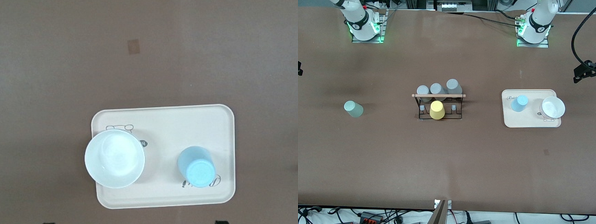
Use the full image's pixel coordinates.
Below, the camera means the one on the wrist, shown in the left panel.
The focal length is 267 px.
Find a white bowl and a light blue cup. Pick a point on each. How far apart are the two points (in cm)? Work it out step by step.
White bowl: pixel (115, 158), depth: about 56.8 cm
Light blue cup: pixel (196, 165), depth: about 49.6 cm
Offset across the image: about 16.0 cm
Depth offset = 56.8 - 49.6 = 7.2 cm
Straight-line distance = sqrt(offset across the image^2 + depth offset^2) = sqrt(16.0^2 + 7.2^2) = 17.5 cm
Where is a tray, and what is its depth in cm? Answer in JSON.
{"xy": [165, 119], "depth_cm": 57.3}
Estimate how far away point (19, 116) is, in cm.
57.3
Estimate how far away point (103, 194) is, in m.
0.592
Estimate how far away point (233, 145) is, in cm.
57.9
